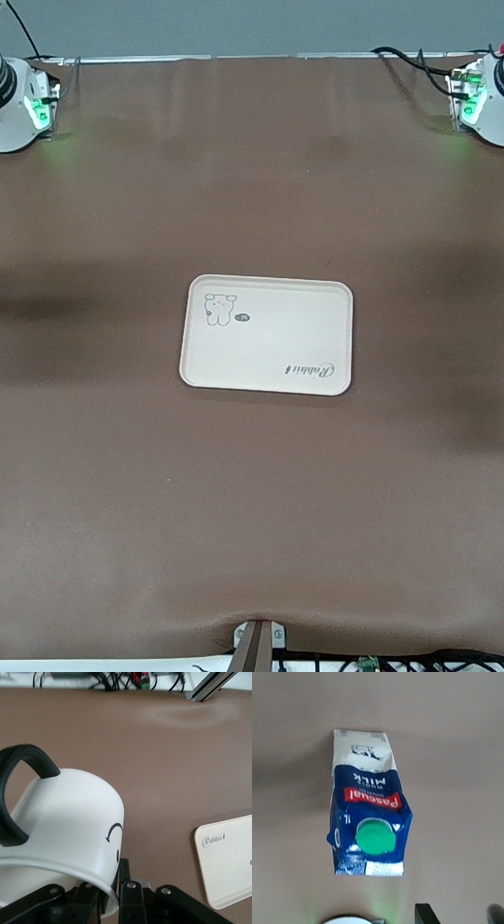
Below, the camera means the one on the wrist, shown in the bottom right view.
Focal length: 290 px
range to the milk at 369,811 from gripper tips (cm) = 11.3
